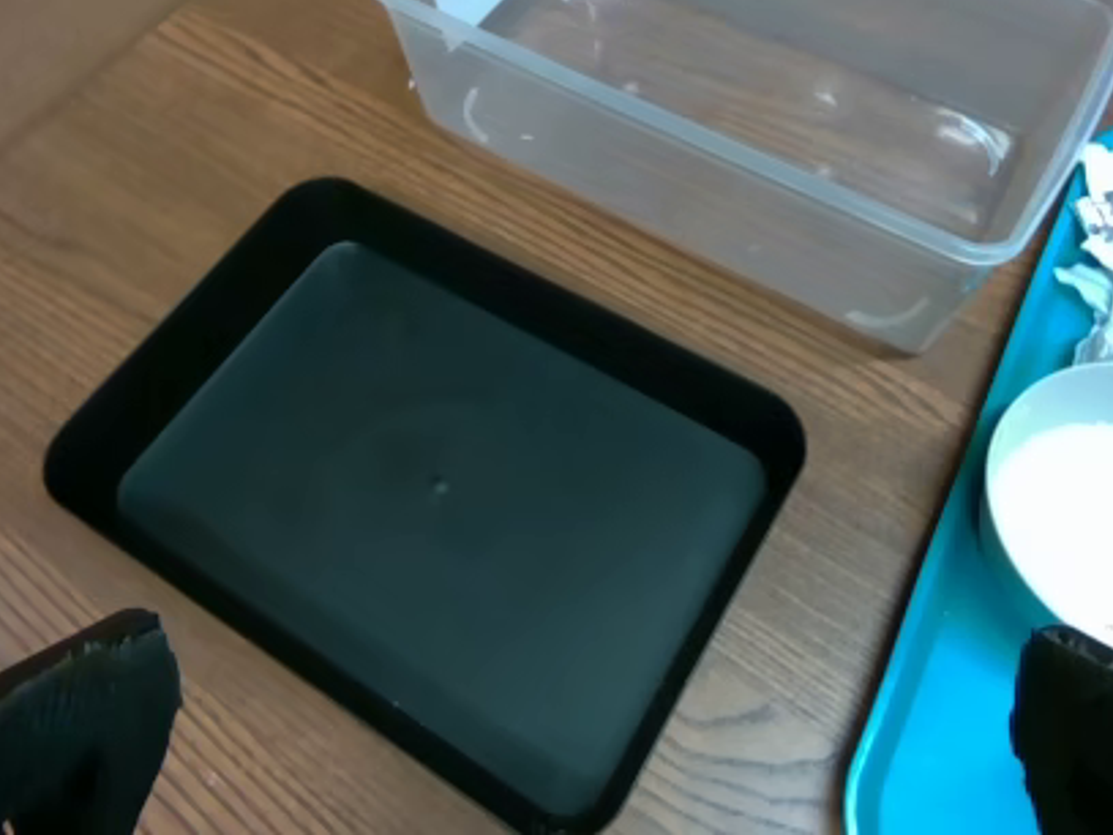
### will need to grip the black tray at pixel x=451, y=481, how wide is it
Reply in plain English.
Looks like 0.192 metres.

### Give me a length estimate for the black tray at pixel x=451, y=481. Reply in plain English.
That's around 0.272 metres.

